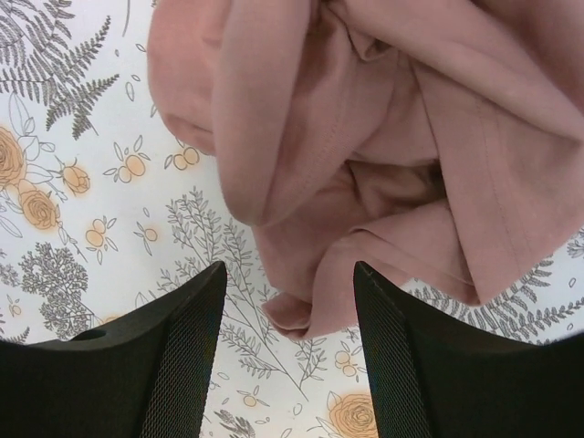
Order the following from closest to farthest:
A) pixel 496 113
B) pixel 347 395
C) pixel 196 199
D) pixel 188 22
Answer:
pixel 496 113 → pixel 188 22 → pixel 196 199 → pixel 347 395

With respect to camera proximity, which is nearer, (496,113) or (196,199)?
(496,113)

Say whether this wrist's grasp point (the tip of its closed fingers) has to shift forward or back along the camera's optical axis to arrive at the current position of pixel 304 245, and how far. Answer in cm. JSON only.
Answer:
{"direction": "forward", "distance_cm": 2.8}

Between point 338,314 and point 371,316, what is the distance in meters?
0.05

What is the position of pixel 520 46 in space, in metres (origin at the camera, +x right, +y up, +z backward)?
(0.087, 0.068, -0.136)

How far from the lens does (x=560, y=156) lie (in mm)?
140

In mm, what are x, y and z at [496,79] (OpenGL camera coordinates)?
(78, 54, -135)

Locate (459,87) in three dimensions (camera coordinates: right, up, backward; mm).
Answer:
(67, 54, -142)

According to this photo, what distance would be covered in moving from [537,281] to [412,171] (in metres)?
0.09

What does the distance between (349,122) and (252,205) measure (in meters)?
0.05

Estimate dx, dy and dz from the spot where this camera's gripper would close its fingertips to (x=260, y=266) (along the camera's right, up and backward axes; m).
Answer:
(-0.017, -0.007, -0.064)

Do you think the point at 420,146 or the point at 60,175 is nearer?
the point at 420,146

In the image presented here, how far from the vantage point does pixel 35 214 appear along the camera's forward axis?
23.5 cm

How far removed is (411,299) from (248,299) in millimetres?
137

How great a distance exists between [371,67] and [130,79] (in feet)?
0.43

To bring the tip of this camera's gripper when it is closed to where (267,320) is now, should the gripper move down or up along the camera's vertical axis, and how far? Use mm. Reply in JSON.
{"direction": "down", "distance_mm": 42}

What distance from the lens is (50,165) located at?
0.726 ft

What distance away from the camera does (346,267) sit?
0.15m

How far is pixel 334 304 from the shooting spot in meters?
0.16

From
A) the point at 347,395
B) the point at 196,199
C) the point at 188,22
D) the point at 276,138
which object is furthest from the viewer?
the point at 347,395

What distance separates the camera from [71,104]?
0.674 feet

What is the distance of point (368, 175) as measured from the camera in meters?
0.17

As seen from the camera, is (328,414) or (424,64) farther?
(328,414)

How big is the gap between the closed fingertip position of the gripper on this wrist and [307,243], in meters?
0.03

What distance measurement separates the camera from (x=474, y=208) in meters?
0.14

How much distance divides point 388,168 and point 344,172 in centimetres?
2.1

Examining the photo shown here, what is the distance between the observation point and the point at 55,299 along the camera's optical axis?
0.26 m
